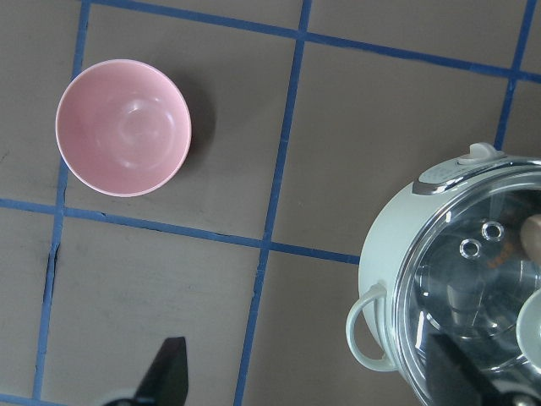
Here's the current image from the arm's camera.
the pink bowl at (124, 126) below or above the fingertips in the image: Above.
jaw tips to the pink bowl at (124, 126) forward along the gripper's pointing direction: 28.5 cm.
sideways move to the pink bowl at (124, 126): Left by 17.6 cm.
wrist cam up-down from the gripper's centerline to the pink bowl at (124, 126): Up by 11.4 cm.
